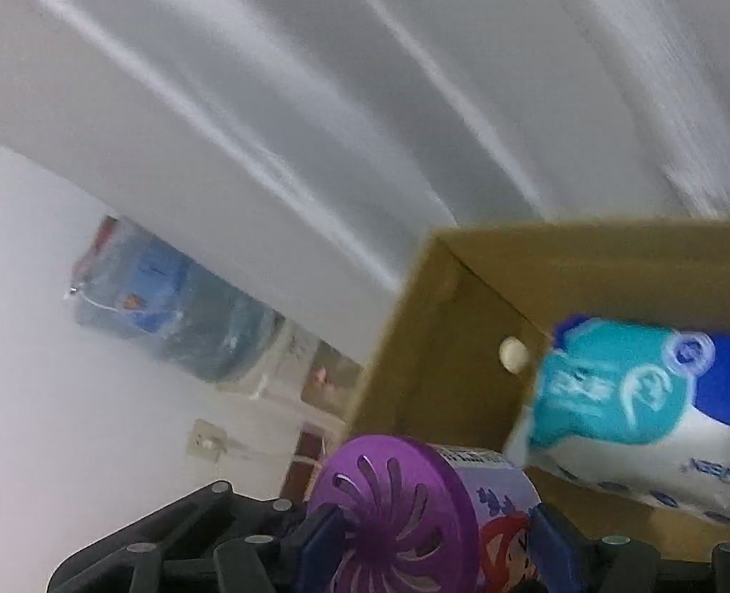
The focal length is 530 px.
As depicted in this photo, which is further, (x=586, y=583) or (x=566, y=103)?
(x=566, y=103)

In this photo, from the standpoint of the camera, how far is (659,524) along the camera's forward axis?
195mm

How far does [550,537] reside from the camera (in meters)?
0.10

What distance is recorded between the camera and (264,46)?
1.253ft

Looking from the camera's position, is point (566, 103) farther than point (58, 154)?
No

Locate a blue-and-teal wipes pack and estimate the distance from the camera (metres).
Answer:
[651, 414], 0.170 metres

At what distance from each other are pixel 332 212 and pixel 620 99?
0.28m

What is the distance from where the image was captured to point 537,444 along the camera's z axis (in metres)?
0.21

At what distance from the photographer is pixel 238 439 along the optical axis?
1230 millimetres

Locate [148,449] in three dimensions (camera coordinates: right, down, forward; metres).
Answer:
(-0.492, 0.320, 1.081)

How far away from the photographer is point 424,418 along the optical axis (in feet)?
0.84

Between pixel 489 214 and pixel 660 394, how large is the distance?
1.055 feet

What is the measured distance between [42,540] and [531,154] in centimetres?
118.1

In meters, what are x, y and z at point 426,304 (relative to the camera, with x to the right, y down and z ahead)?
(0.029, 0.004, 0.256)

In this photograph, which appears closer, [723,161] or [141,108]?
[723,161]

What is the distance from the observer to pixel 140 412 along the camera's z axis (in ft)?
3.50

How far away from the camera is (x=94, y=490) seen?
100.8 centimetres

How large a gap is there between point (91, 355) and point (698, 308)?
3.523 feet
